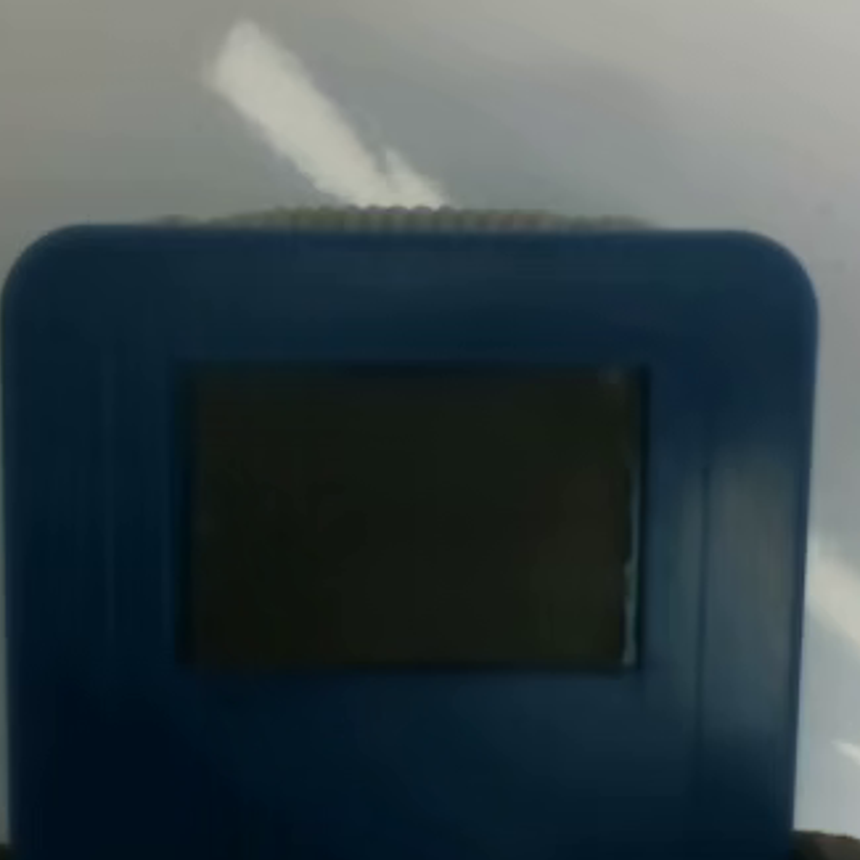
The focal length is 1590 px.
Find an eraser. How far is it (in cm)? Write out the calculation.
Position in the image: (414, 625)
Edge pixels: (11, 719), (795, 719)
Span in pixels = 795 - 11 = 784 px
Real span ~ 5.3 cm
Depth = focal length * real span / span in pixels = 1590 * 5.3 / 784 = 10.7 cm
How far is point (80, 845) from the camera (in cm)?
10.8
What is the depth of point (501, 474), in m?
0.10
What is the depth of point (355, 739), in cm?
10.7
